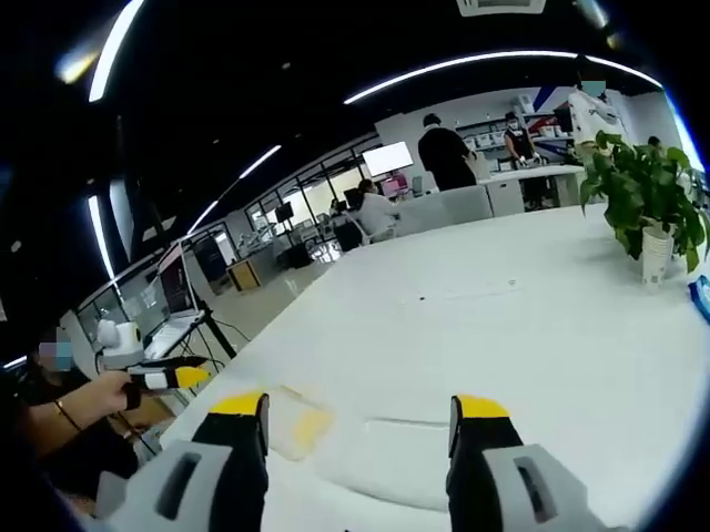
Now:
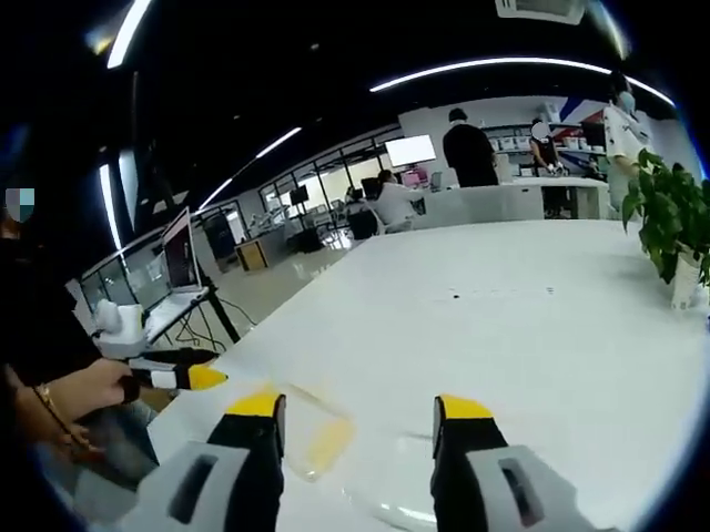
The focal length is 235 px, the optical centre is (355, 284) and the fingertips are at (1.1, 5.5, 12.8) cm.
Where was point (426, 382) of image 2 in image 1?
[405, 377]
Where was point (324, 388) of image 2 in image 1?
[308, 386]
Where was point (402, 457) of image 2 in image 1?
[378, 438]
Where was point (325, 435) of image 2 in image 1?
[308, 424]
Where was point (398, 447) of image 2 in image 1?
[374, 430]
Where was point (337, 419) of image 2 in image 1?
[318, 410]
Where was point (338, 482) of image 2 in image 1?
[322, 463]
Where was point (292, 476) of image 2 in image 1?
[279, 458]
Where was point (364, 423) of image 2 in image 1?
[342, 412]
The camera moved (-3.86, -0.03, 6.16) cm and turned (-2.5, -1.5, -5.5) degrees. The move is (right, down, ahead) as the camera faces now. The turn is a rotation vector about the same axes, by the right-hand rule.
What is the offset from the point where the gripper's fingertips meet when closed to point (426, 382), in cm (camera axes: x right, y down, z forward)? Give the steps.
Match in image 1: (405, 377)
Lens distortion: too large to triangulate
Estimated depth ~ 28.5 cm
Right of the camera ~ 9.5 cm
Down from the camera ~ 13.2 cm
Offset = (right, down, depth) - fingertips = (9.5, 13.2, 28.5) - (1.1, 5.5, 12.8) = (8.4, 7.7, 15.7) cm
Between the fingers? no
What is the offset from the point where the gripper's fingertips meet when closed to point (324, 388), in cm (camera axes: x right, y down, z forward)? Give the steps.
Match in image 1: (308, 386)
Lens distortion: too large to triangulate
Estimated depth ~ 33.1 cm
Right of the camera ~ -4.8 cm
Down from the camera ~ 15.8 cm
Offset = (right, down, depth) - fingertips = (-4.8, 15.8, 33.1) - (1.1, 5.5, 12.8) = (-5.9, 10.3, 20.3) cm
Between the fingers? no
